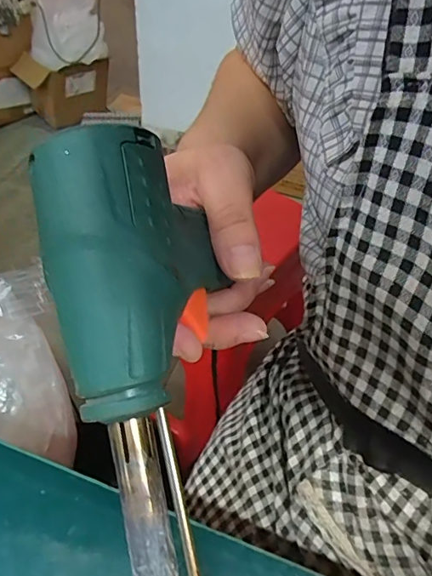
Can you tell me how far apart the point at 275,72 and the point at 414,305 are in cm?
18.3

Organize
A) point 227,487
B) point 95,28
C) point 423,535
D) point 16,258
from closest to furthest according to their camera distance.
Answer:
point 423,535 → point 227,487 → point 16,258 → point 95,28

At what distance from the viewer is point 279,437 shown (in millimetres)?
319

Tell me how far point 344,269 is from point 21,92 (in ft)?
5.220

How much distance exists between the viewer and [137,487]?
135mm

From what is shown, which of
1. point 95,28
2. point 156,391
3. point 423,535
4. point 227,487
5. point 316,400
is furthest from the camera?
point 95,28

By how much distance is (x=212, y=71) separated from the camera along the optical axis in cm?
173.4

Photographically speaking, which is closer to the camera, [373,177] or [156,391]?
[156,391]

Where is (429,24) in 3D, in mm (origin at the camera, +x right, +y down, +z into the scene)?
(76, -94, 173)

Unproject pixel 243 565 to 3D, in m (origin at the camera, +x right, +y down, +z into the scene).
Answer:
(0.011, 0.108, 0.186)

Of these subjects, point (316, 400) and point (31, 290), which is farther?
point (31, 290)

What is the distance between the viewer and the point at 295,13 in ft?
0.814

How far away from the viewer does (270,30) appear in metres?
0.277

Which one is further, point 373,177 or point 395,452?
point 395,452

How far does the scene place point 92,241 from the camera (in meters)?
0.136

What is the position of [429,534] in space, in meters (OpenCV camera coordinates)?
(0.107, 0.124, 0.241)

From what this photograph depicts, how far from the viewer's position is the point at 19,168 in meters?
1.424

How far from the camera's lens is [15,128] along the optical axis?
1.582 meters

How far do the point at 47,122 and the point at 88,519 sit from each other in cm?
169.3

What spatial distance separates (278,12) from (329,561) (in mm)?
310

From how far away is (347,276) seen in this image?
0.710 ft

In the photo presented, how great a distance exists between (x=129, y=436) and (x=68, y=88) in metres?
1.678

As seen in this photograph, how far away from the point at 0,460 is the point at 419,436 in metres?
0.186
